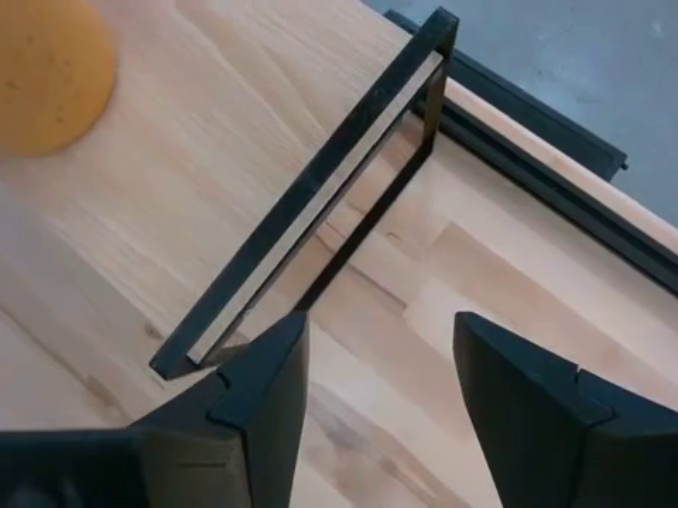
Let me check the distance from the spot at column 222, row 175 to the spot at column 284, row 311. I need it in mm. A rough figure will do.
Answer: 164 millimeters.
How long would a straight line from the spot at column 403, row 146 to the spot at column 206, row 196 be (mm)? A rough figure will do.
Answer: 195 millimeters.
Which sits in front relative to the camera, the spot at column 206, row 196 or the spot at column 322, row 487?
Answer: The spot at column 206, row 196.
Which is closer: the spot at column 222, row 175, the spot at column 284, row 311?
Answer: The spot at column 222, row 175.
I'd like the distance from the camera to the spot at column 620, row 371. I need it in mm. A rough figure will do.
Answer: 334 millimeters.
